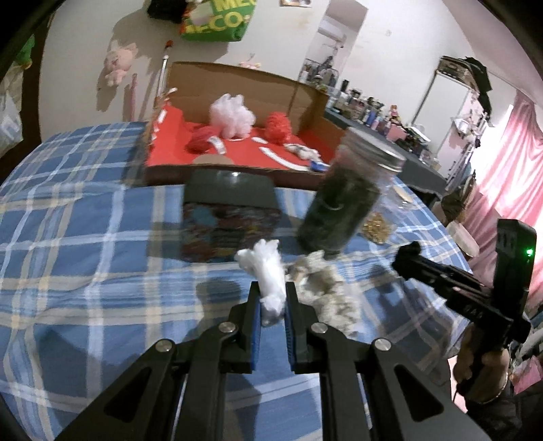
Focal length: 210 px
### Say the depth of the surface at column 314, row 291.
17.3 centimeters

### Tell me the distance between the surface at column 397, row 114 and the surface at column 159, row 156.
191.7 centimeters

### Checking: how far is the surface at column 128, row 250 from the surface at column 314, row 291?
16.5 centimeters

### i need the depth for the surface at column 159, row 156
21.2 centimeters

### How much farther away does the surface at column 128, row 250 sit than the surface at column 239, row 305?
4.9 centimeters

